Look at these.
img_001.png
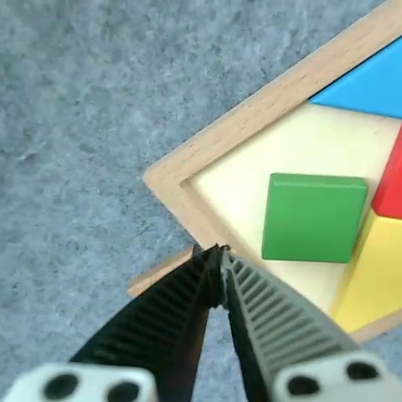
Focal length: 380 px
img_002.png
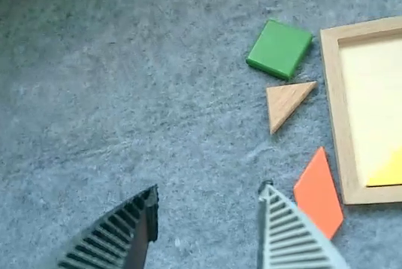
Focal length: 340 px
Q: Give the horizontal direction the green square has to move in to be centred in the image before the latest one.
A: left
